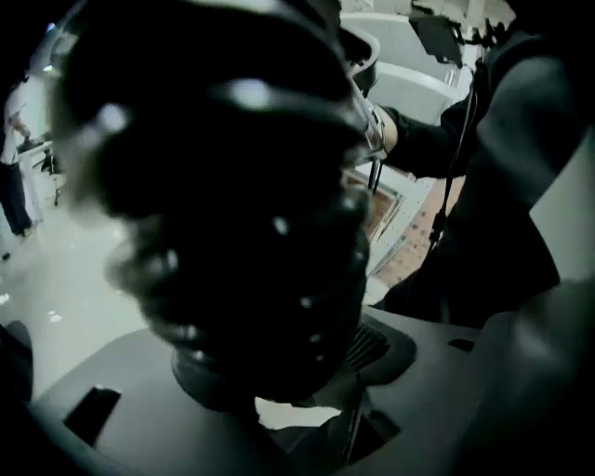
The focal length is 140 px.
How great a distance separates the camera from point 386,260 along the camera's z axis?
3.619 feet

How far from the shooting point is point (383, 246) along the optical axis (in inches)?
18.67

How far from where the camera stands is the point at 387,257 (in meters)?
1.093

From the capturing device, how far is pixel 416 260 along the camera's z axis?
0.961m

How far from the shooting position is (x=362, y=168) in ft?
1.483
